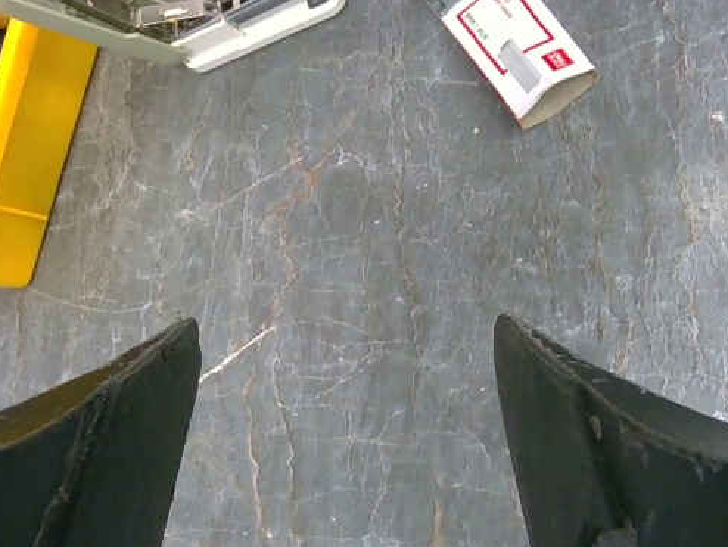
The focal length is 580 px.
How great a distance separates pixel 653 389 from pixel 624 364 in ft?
0.045

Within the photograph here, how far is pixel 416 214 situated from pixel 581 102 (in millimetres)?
87

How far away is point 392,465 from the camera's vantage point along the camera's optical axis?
265 mm

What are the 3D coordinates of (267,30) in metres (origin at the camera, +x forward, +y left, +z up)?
(0.310, 0.053, 0.133)

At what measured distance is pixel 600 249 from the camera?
0.788 feet

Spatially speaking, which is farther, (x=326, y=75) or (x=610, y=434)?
(x=326, y=75)

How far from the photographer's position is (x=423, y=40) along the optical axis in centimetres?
28.3

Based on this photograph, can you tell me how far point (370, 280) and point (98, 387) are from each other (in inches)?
7.45

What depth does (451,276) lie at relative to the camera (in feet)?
0.866

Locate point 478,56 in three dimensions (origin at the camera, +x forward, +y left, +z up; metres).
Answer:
(0.255, -0.051, 0.097)

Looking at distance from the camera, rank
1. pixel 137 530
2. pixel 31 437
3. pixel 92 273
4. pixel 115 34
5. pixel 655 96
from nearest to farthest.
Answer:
pixel 31 437 < pixel 137 530 < pixel 655 96 < pixel 115 34 < pixel 92 273

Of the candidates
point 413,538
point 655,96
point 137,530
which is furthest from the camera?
point 413,538

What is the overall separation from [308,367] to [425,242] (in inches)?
3.34

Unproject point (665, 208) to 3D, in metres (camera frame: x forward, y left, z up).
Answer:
(0.232, -0.121, 0.026)

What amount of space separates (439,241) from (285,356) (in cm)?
9.8

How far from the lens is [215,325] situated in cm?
31.4

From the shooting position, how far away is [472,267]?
10.26 inches

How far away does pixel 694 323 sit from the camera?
8.81 inches

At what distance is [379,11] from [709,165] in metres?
0.172

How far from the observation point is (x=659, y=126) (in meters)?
0.236

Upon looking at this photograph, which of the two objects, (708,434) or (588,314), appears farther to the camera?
(588,314)

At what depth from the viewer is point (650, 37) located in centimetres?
24.1

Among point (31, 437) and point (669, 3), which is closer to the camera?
point (31, 437)
